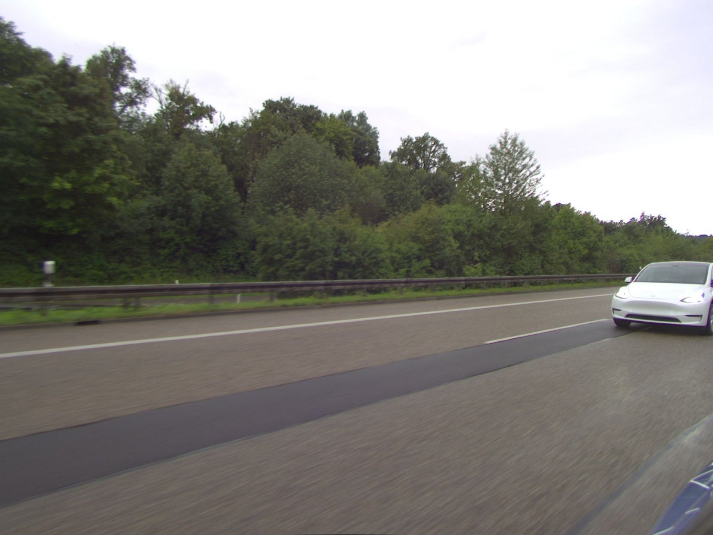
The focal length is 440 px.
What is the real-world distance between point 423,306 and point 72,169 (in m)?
23.3

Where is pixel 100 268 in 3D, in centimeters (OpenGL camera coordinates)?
(-1576, -6, -2692)

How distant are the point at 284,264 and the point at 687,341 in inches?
552

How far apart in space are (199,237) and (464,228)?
1932 centimetres

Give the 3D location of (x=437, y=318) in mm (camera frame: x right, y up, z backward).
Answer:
(2130, -1300, -11636)

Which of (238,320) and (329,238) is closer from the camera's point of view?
(238,320)

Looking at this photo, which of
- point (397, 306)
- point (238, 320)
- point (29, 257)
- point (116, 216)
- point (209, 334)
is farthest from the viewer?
point (116, 216)

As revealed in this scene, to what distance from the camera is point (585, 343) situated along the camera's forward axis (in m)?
8.42

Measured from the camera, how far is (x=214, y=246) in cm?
3329

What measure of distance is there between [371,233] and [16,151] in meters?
18.7

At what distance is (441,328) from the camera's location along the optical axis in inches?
393

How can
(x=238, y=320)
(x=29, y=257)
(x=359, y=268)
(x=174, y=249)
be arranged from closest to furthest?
1. (x=238, y=320)
2. (x=359, y=268)
3. (x=29, y=257)
4. (x=174, y=249)

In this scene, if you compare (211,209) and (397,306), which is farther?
(211,209)

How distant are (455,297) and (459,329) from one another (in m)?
9.37

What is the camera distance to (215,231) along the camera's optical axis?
107ft

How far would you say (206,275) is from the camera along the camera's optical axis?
3201 cm

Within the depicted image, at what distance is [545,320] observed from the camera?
38.0ft

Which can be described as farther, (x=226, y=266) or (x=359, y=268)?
(x=226, y=266)

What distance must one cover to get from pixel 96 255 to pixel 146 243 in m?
5.80

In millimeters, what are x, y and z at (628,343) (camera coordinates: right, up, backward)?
(5148, -1373, -8482)

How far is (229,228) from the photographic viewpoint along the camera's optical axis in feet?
110

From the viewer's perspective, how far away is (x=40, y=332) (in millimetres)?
8825

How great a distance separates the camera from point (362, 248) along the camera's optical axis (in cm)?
2089
